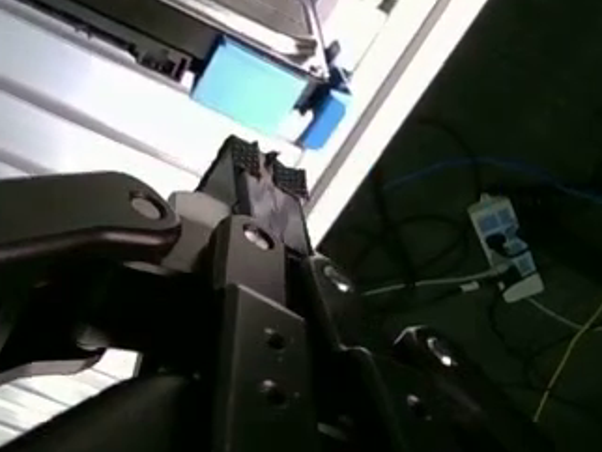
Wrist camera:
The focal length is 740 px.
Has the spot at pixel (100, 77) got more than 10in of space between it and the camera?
Yep

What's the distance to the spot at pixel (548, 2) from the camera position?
Around 119.5cm

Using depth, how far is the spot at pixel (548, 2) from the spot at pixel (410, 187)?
Around 37.2cm

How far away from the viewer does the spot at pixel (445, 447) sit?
Around 9.2cm

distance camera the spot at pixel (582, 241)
Around 139.7cm

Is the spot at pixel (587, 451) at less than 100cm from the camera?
Nope

